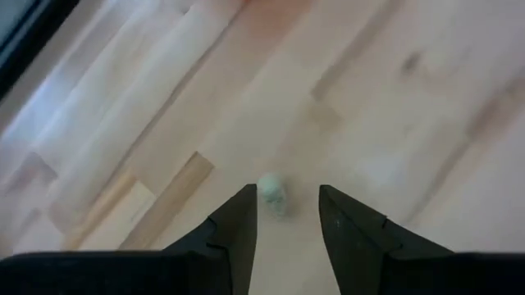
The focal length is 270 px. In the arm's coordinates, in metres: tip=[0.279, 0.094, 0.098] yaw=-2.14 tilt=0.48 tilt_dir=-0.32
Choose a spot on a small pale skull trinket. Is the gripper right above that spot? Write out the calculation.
Small pale skull trinket: pixel (271, 195)
Going straight down, the gripper lands at: (295, 189)
Offset right in the image ≈ -0.018 m
Offset up in the image ≈ -0.004 m
Image right, in the arm's axes = (cos(yaw), sin(yaw)) = (cos(-2.14), sin(-2.14)) = (-0.539, -0.842)
Image up, in the arm's axes = (-sin(yaw), cos(yaw)) = (0.842, -0.539)
Move = offset right × image right + offset up × image up = -0.018 × (-0.539, -0.842) + (-0.004) × (0.842, -0.539) = (0.006, 0.017) m
Goal = tip + move = (0.279, 0.094) + (0.006, 0.017) = (0.285, 0.111) m
Length of the move = √(0.006² + 0.017²) = 0.018 m
Lined up (within 0.02 m)? 0.018 < 0.02, so yes
